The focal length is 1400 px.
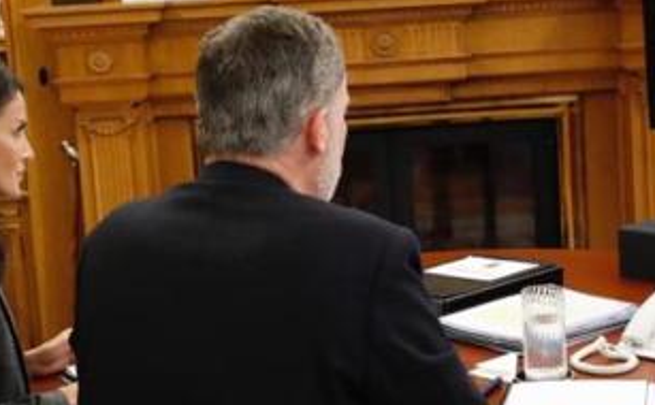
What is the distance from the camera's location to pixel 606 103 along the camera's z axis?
4300mm

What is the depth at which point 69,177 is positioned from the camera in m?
4.42

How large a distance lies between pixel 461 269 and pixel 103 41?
74.5 inches

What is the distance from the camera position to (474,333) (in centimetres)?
218

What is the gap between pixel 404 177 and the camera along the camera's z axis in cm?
443

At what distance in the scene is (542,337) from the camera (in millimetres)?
1978

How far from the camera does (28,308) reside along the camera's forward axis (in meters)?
4.47

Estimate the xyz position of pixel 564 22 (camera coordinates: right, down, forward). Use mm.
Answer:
(709, -541, 4174)

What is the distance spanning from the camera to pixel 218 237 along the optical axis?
1.48 m

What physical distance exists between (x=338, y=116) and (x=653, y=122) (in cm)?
166

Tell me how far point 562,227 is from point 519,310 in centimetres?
215

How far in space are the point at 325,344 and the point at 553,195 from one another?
3072 mm

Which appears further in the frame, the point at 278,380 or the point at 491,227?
the point at 491,227

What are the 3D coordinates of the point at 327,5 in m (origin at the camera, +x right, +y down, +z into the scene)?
(0.00, -0.57, 4.06)

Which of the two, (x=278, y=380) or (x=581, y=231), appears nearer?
(x=278, y=380)

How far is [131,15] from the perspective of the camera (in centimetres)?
408

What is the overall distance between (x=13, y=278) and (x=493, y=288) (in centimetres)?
241

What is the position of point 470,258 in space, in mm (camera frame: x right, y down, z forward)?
(277, 110, 2714)

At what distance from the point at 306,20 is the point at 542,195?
9.47 ft

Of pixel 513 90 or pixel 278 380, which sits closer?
pixel 278 380

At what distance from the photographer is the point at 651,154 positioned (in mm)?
4191
